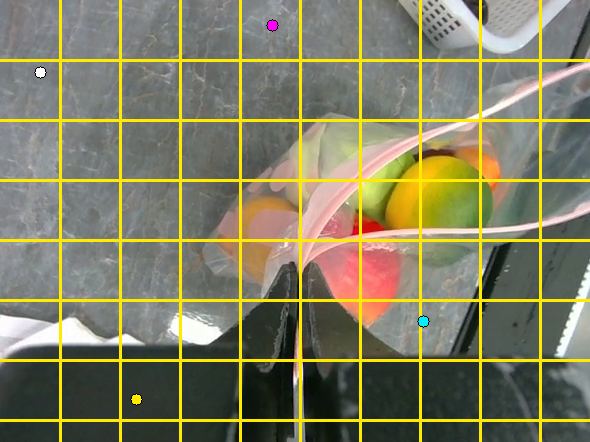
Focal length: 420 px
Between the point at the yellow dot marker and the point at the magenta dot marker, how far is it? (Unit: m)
0.45
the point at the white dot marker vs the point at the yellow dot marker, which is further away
point at the white dot marker
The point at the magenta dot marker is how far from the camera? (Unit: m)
0.42
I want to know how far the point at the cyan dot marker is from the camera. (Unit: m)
0.46
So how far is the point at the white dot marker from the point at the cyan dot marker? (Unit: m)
0.45
